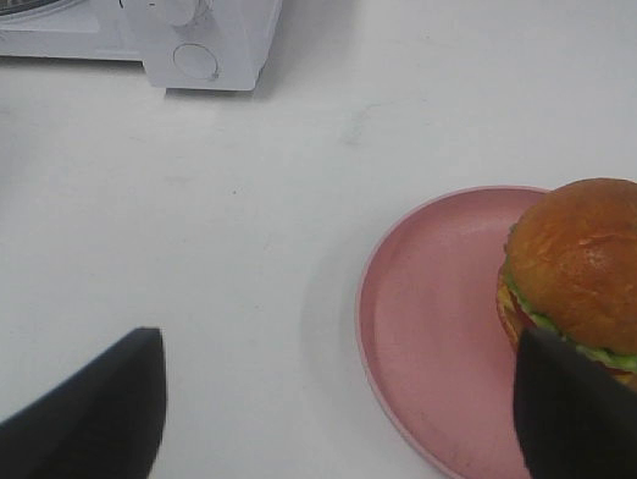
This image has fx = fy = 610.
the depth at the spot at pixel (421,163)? 47.9 centimeters
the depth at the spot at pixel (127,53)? 50.4 centimeters
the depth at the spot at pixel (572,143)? 48.2 centimeters
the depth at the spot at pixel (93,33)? 49.2 centimeters
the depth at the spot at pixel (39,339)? 40.4 centimeters
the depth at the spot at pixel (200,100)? 54.0 centimeters
